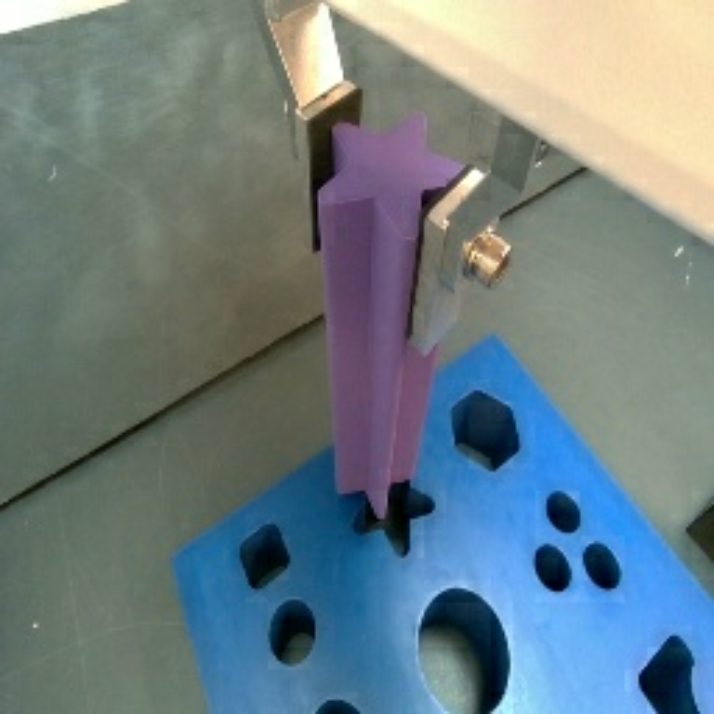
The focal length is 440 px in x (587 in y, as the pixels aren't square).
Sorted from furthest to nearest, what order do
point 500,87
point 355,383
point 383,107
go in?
point 383,107, point 355,383, point 500,87

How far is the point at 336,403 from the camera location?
17.7 cm

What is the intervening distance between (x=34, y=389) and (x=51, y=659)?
0.420ft

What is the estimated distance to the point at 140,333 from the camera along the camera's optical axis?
12.31 inches

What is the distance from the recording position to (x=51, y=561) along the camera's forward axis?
27.6cm

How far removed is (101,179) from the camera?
0.296m

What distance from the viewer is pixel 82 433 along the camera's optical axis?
0.304 m

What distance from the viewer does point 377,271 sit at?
0.133 metres

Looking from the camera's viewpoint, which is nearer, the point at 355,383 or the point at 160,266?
the point at 355,383

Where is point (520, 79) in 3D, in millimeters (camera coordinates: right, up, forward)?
(27, 34, 69)

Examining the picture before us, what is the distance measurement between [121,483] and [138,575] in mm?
54

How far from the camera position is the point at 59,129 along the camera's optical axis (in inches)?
11.19

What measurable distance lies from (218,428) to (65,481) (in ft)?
0.352

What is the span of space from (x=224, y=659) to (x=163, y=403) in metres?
0.164

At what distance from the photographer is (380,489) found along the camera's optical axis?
0.665ft

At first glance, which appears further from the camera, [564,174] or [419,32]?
[564,174]

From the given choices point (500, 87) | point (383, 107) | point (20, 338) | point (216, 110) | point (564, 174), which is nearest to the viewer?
point (500, 87)

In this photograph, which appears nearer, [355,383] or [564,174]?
[355,383]

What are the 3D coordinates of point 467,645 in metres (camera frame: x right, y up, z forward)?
(0.067, -0.122, 0.246)

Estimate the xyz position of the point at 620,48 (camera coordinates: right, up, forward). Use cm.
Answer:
(3.8, 3.3, 6.1)

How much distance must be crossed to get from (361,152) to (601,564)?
21.4cm

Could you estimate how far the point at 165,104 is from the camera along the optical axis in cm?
30.7

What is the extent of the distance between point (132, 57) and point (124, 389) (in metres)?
0.173
